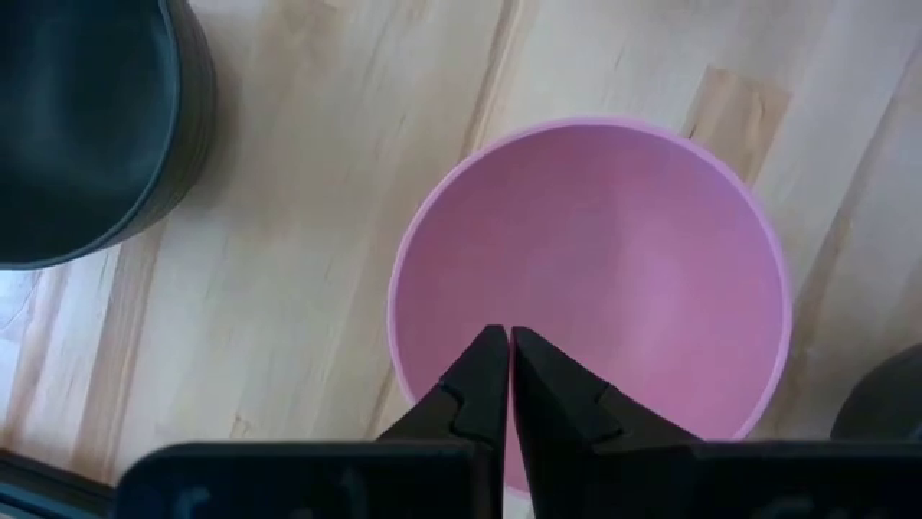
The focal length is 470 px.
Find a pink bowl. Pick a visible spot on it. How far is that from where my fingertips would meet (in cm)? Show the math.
Where the fingertips would meet: pixel (508, 346), depth ≈ 11.0 cm
Pink bowl: pixel (605, 274), depth ≈ 24.2 cm
Forward = object depth − fingertip depth = 24.2 − 11.0 = 13.2 cm
Right of the fingertips ≈ 6.3 cm
Down from the fingertips ≈ -1.4 cm
Total distance = √(forward² + right² + down²) = √(13.2² + 6.3² + (-1.4)²) = 14.7 cm
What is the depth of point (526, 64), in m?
0.230
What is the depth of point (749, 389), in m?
0.181
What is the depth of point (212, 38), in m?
0.238
